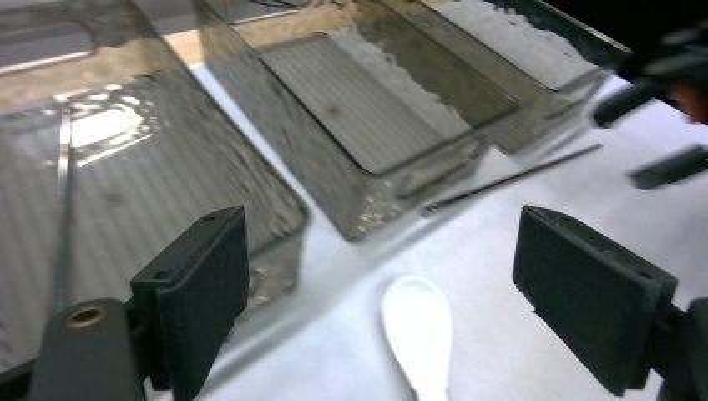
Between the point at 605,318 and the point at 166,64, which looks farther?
the point at 166,64

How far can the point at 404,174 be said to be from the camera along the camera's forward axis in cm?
22.6

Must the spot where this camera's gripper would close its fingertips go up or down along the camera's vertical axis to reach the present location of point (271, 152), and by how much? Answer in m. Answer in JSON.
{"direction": "up", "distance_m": 0.048}

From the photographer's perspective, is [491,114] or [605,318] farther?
[491,114]

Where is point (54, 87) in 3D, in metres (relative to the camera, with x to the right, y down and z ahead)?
(-0.248, -0.094, 0.298)

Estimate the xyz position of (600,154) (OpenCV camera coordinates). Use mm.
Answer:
(259, -49, 379)

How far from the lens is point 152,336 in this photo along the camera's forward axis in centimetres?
6.4

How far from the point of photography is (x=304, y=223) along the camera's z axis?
18.0cm

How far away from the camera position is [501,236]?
0.955ft

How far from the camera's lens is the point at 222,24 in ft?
0.927

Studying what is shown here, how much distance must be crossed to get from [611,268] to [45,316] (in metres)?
0.264

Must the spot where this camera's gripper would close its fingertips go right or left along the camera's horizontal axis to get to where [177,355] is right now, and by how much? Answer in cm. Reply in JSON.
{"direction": "left", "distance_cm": 4.1}

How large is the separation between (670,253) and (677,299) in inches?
1.90

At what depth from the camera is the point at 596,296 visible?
2.79 inches

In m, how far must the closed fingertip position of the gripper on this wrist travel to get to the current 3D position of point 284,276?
0.114

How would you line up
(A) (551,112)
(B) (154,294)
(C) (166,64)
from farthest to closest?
(A) (551,112) → (C) (166,64) → (B) (154,294)

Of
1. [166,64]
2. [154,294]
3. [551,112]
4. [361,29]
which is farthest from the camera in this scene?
[361,29]

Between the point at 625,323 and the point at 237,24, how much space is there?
39.8 cm

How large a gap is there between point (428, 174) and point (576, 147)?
0.726 feet

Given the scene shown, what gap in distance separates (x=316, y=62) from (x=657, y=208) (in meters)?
0.369

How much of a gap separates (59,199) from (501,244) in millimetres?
323

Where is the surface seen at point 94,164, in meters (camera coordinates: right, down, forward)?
(-0.193, -0.027, 0.268)

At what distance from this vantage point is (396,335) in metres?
0.226

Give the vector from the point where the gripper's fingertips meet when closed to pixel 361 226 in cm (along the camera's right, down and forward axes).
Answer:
(-0.4, 1.0, 13.6)

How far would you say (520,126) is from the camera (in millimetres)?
330

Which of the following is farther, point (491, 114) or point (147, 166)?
point (491, 114)

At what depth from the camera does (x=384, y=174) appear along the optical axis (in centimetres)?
20.9
